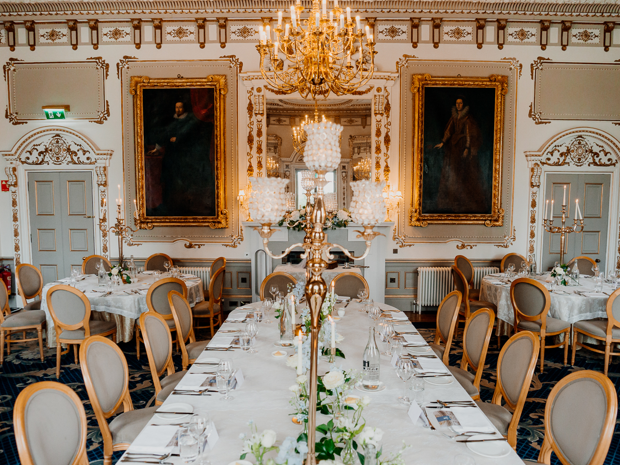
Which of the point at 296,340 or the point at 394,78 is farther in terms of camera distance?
the point at 394,78

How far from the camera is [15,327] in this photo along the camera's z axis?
4923 millimetres

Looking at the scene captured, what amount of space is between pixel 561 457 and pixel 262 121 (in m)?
6.08

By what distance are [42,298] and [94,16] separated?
179 inches

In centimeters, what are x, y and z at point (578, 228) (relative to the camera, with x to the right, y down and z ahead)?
(388, -5, 615)

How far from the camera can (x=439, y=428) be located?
1.86 metres

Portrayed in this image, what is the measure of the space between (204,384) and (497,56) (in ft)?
22.3

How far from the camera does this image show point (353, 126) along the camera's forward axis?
22.8 ft

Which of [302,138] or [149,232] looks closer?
[302,138]

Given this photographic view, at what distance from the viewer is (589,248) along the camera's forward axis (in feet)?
23.1

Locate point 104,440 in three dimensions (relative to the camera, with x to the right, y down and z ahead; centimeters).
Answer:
(-106, 108, 226)

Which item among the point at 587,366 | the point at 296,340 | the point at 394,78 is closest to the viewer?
the point at 296,340

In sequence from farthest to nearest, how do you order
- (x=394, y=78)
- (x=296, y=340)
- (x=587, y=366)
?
(x=394, y=78) > (x=587, y=366) > (x=296, y=340)

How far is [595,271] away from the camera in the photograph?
18.0 feet

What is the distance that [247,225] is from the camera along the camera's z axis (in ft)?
22.8

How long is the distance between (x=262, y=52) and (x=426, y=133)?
3.92m

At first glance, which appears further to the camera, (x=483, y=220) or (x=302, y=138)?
(x=483, y=220)

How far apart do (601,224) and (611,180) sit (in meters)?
0.73

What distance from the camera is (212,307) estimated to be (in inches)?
223

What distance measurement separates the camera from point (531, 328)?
4.69 m

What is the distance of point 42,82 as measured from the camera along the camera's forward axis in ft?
23.7

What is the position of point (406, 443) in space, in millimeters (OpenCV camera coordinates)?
(391, 850, 1711)

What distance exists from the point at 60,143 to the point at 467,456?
25.3 ft
